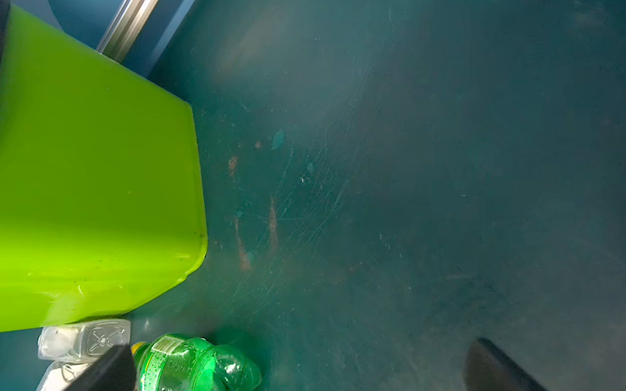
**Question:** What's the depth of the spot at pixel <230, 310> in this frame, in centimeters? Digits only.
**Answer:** 34.4

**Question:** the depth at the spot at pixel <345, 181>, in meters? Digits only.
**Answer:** 0.296

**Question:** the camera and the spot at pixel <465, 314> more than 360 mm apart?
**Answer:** no

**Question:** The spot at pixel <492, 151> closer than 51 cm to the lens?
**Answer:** yes

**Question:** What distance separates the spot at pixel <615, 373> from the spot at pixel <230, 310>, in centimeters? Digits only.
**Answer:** 28.4

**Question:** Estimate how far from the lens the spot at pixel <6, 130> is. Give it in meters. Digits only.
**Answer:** 0.240

